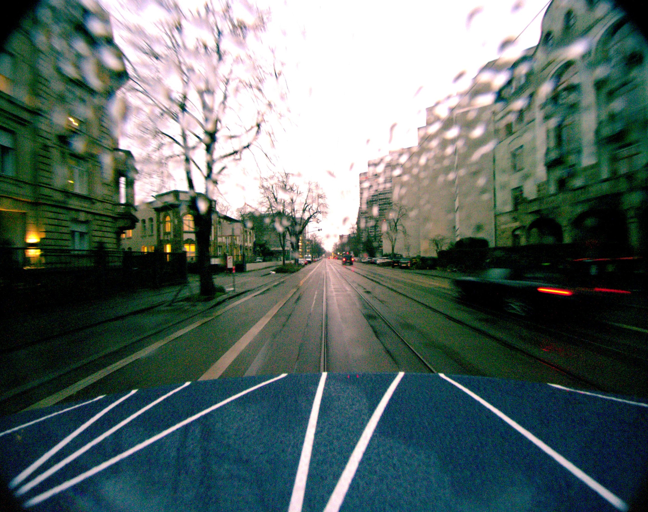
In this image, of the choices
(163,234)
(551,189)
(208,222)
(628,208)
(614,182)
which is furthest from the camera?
(163,234)

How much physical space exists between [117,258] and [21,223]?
266 inches

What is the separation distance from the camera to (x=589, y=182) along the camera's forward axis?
14.2 metres

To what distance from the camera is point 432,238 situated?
3708 centimetres

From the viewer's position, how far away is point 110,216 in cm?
1548

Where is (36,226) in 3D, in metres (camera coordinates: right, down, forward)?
(-14.92, -1.68, 11.75)

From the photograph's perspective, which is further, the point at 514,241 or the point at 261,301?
the point at 514,241

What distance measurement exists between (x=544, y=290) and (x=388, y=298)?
454 cm

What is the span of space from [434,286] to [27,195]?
21.4 metres

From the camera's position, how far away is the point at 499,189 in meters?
22.2

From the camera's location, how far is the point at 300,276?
840 inches

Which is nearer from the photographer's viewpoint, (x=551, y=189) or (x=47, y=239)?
(x=47, y=239)

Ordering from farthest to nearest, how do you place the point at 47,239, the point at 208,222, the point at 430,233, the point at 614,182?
the point at 430,233 > the point at 614,182 > the point at 47,239 > the point at 208,222

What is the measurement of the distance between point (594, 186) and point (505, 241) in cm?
964

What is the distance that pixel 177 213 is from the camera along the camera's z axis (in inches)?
1030

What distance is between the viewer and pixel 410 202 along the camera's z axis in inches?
1991

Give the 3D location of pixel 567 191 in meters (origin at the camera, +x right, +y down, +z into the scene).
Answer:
(14.90, -4.11, 13.97)

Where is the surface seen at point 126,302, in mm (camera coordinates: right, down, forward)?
(-7981, 1744, 9131)

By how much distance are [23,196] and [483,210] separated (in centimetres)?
3840

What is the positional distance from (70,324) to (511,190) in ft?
95.6

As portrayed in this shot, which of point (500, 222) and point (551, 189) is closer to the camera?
point (551, 189)

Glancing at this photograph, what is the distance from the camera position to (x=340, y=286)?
41.1ft

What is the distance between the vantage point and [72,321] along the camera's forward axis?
6.43 m
